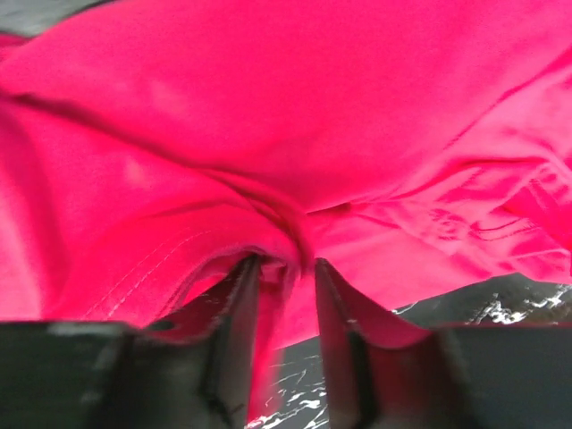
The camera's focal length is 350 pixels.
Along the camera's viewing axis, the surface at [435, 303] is 0.279 m out.
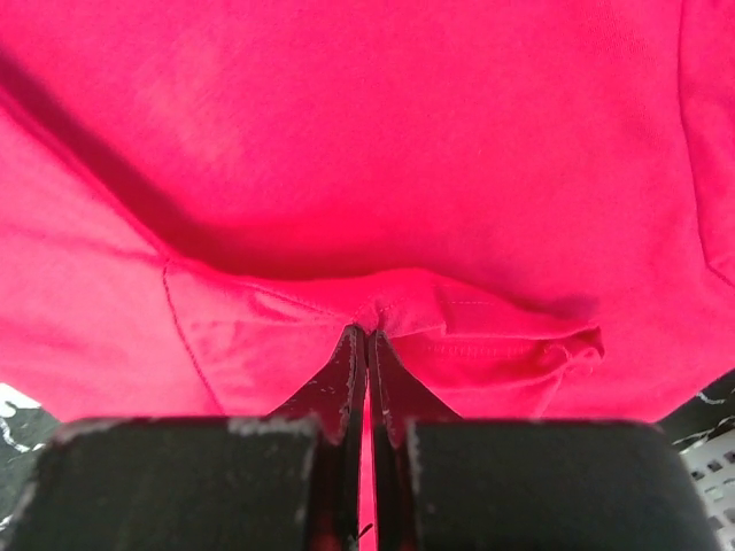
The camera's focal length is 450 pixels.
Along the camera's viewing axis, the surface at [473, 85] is 0.149 m out.
